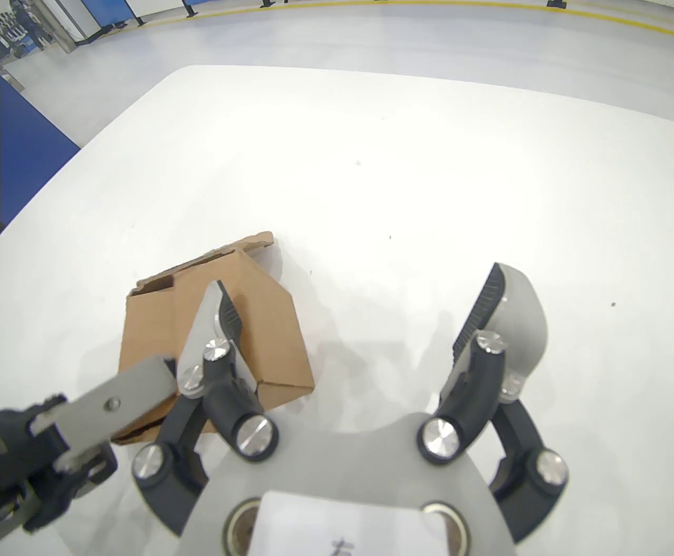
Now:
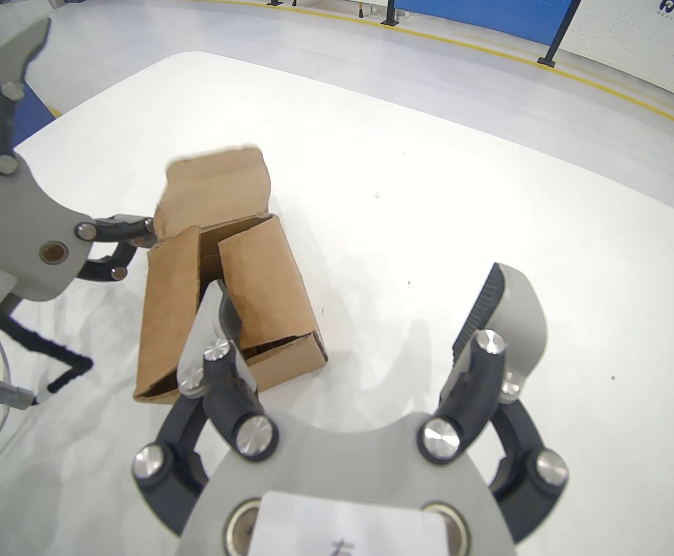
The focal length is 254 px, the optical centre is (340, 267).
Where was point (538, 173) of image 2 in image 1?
[523, 109]
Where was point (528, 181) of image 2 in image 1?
[512, 119]
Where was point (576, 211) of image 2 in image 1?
[566, 140]
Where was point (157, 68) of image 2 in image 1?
[158, 86]
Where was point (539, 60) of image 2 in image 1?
[548, 3]
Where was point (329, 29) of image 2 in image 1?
[323, 17]
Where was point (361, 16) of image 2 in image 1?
out of view
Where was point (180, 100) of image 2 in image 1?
[179, 110]
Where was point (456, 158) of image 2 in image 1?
[435, 110]
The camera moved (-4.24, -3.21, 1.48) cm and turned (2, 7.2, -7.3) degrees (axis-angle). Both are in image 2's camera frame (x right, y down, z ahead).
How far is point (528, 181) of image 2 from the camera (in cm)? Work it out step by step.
Same point in image 1: (512, 119)
Lens distortion: small
Without the rotation = (512, 119) rotated by (-2, -7.2, 7.3) degrees = (481, 160)
Shift in x = 481 - 528 = -47 px
Pixels from centre = 481 - 340 = 141 px
Depth = (focal length · move right - pixels from centre · move ahead) / shift = (254 · (-4.24) - 141 · 1.48) / (-47) = (-1076.96 - 208.68) / (-47) = -1285.64 / (-47) = 27.4 cm
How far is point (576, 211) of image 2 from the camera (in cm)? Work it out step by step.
Same point in image 1: (566, 140)
Lens distortion: too large to triangulate
Depth ≈ 26.1 cm
